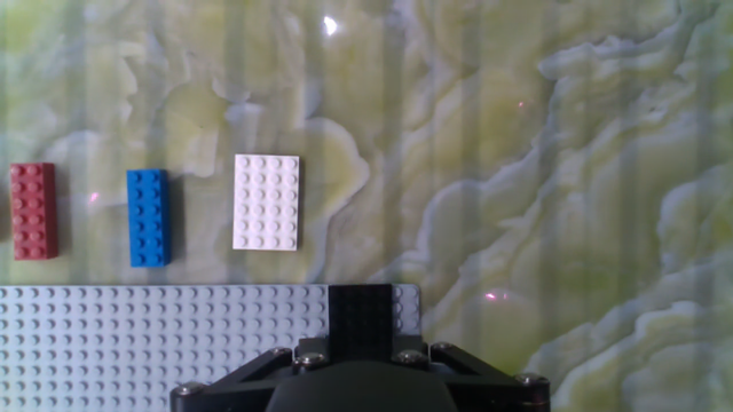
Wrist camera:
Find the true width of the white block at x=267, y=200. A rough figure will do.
3 cm
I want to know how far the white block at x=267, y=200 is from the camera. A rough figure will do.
26 cm
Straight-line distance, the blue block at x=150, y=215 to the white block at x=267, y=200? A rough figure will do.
6 cm
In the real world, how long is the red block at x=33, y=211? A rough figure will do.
5 cm
